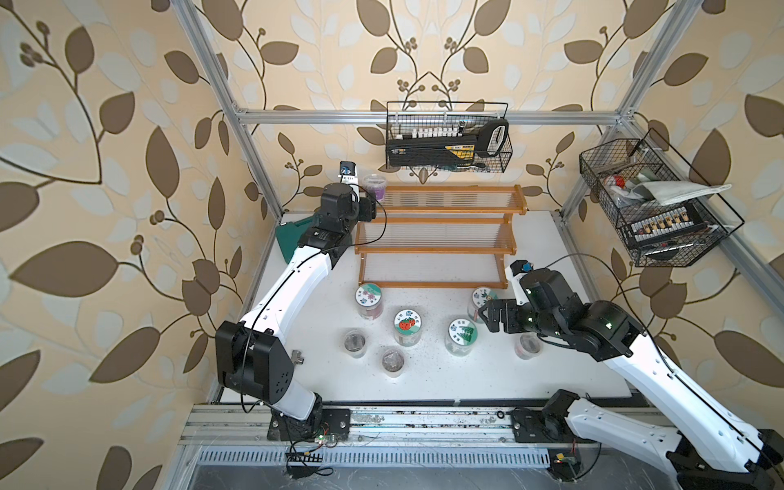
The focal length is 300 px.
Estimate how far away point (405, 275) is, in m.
1.039
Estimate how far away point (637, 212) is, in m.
0.719
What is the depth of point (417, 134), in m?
0.845
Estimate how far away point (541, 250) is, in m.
1.104
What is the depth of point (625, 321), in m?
0.452
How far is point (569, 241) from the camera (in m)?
1.179
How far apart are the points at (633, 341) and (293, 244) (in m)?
0.994
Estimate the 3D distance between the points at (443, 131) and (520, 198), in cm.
28.6
